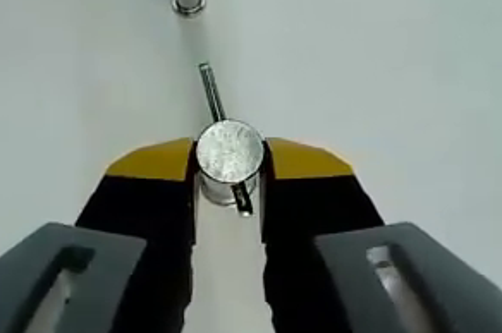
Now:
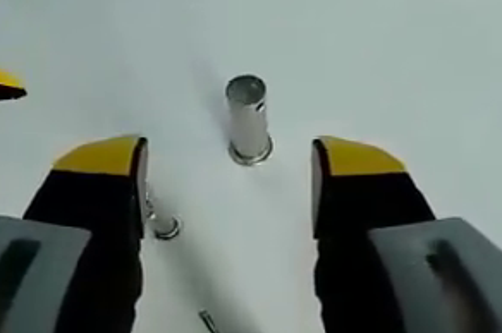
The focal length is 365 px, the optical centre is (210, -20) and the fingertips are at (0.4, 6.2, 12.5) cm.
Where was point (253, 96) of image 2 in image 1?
out of view
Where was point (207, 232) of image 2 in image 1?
[226, 18]
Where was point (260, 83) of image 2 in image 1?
out of view
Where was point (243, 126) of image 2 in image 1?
out of view
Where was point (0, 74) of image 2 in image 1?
out of view
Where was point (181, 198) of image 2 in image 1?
out of view
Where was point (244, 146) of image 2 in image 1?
out of view
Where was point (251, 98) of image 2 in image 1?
out of view
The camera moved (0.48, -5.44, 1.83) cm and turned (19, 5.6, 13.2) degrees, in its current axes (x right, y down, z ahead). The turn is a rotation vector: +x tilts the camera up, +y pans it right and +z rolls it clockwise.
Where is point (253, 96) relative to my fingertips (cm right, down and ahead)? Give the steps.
Match in image 1: out of view, so can't triangulate
Depth ≈ 16.5 cm
Right of the camera ≈ 2.0 cm
Down from the camera ≈ 5.5 cm
From the fingertips = (right, down, depth) − fingertips = (2.0, 5.5, 16.5) − (0.4, 6.2, 12.5) = (1.6, -0.7, 4.0) cm
Between the fingers? no
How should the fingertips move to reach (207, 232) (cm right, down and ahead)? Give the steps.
Match in image 1: (226, 18)
Lens distortion: too large to triangulate
Depth ≈ 16.4 cm
Right of the camera ≈ -0.2 cm
Down from the camera ≈ 13.8 cm
From the fingertips = (right, down, depth) − fingertips = (-0.2, 13.8, 16.4) − (0.4, 6.2, 12.5) = (-0.6, 7.6, 3.9) cm
Between the fingers? no
